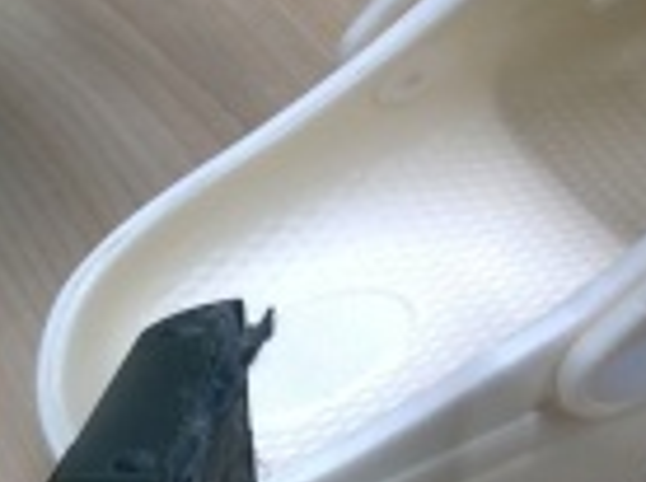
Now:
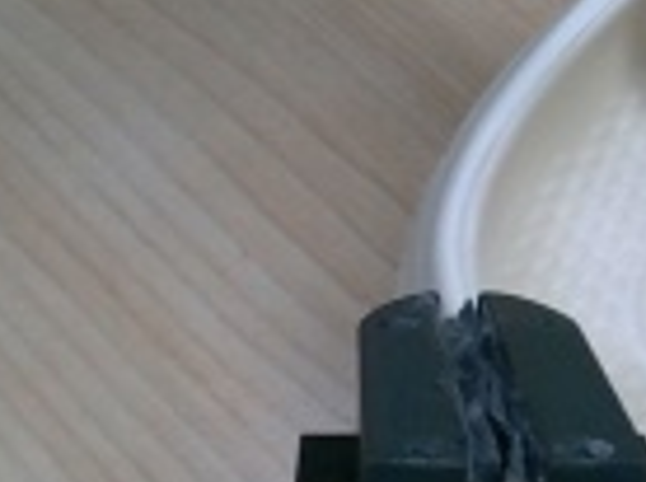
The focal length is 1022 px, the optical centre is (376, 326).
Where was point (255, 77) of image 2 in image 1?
hidden
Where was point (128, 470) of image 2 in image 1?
hidden
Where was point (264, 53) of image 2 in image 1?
hidden
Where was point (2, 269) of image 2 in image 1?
hidden
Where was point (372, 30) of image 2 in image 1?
hidden
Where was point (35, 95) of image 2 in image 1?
[149, 189]
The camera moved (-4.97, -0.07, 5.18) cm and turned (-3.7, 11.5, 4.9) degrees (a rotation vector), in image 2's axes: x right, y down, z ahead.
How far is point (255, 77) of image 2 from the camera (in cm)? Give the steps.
Match in image 1: hidden, so can't triangulate
Depth by eye ≈ 19.8 cm
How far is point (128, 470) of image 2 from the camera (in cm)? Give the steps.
Match in image 1: hidden, so can't triangulate
Depth by eye ≈ 15.8 cm
